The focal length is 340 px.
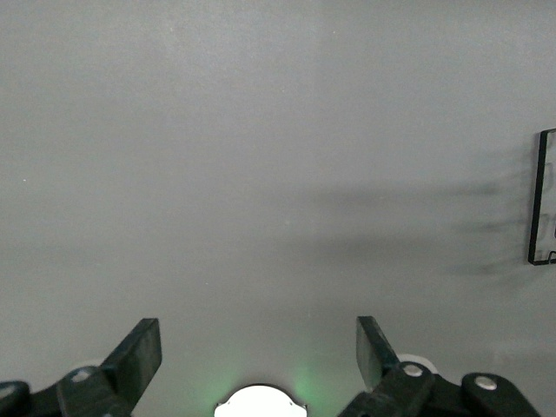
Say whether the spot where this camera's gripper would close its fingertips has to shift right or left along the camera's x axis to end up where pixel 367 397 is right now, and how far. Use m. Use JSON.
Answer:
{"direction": "right", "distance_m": 0.033}

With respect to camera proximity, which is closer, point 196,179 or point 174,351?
point 196,179

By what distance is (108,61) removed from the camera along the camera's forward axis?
0.49 m

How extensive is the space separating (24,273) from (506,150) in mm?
838

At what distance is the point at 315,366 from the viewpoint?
2.136 ft

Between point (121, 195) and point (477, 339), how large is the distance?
688 mm

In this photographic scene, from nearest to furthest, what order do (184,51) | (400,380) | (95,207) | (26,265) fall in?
1. (400,380)
2. (184,51)
3. (95,207)
4. (26,265)

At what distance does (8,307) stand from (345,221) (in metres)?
0.64

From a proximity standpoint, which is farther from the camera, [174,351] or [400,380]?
[174,351]

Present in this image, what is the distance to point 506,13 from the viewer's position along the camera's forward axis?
1.511 ft

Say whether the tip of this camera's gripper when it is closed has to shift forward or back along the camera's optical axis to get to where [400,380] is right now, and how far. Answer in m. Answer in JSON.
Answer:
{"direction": "back", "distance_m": 0.064}

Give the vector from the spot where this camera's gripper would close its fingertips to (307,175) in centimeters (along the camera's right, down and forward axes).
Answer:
(5.2, -12.1, 37.1)

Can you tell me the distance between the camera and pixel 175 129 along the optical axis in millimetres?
516

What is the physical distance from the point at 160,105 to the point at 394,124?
355 millimetres

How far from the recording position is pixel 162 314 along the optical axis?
62.0 centimetres

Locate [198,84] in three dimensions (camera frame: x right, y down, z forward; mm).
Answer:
(-121, -188, 495)

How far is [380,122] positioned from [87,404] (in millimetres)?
502

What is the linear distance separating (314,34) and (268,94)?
0.10m

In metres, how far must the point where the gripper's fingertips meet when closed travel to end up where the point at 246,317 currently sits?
0.48

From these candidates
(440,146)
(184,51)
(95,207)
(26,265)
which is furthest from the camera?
(26,265)

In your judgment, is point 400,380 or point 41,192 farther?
point 41,192

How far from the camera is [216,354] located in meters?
0.65

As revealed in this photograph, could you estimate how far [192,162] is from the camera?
53.1cm

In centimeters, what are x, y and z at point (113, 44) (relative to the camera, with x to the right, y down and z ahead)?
(-24.1, -24.1, 48.0)

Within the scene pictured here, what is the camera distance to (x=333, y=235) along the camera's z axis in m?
0.57

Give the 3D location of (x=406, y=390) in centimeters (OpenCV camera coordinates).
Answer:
(3.6, 5.1, 9.5)

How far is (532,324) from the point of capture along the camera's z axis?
2.015 feet
